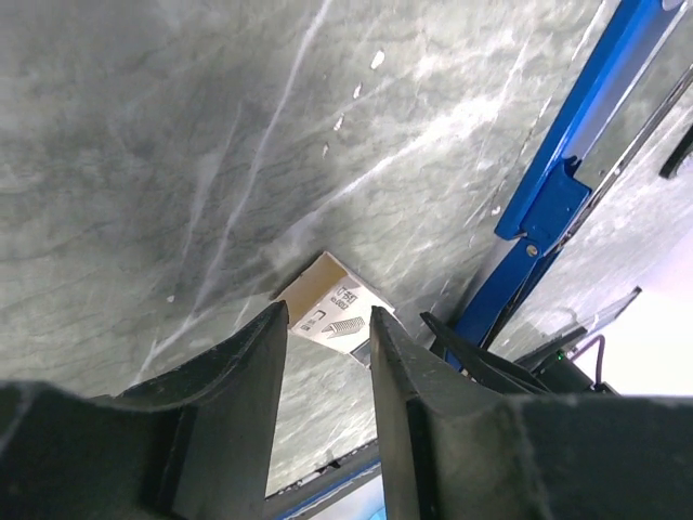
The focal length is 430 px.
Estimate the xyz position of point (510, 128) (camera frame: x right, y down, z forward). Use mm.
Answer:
(70, -57, 178)

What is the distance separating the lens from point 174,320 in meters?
0.14

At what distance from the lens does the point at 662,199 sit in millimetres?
409

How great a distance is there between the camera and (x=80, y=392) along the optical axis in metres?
0.14

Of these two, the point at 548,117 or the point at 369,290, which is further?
the point at 548,117

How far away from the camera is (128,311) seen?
12.7cm

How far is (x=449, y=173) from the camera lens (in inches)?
6.91

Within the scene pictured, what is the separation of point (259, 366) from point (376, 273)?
0.10 m

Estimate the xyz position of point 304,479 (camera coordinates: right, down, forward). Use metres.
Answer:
(-0.033, 0.180, 0.350)

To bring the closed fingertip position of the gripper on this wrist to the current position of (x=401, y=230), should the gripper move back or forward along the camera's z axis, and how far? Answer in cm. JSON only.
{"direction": "forward", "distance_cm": 3.4}

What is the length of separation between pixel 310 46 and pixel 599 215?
303 mm

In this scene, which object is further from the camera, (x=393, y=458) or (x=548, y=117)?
(x=548, y=117)

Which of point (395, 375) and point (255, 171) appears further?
point (255, 171)

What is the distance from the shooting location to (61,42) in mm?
77

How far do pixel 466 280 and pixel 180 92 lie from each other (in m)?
0.20

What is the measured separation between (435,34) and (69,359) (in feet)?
0.48

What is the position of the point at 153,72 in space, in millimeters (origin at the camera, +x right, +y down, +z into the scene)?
(-41, -40, 89)

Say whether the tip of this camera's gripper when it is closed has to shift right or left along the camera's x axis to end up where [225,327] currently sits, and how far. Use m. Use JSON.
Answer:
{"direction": "left", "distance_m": 0.039}

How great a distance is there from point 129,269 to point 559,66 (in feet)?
0.57

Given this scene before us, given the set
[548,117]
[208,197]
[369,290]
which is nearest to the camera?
[208,197]

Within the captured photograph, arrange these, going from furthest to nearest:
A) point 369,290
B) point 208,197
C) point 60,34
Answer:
point 369,290 > point 208,197 > point 60,34

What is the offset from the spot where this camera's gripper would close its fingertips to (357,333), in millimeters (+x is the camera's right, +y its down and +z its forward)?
(11, 12, 33)

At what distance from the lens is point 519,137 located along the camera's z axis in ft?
0.61

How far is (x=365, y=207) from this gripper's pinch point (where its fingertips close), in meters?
0.04

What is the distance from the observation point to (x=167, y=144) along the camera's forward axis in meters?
0.10

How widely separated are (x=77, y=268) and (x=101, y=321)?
2.2 centimetres

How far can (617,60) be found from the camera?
0.17 metres
